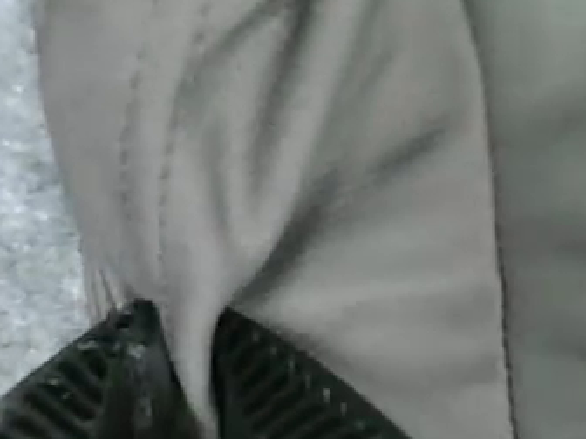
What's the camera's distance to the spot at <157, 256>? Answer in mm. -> 108 mm
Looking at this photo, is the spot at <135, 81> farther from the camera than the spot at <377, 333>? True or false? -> false
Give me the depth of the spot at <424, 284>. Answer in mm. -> 118 mm
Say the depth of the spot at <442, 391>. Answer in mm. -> 124 mm
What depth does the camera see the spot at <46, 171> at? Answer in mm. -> 105 mm
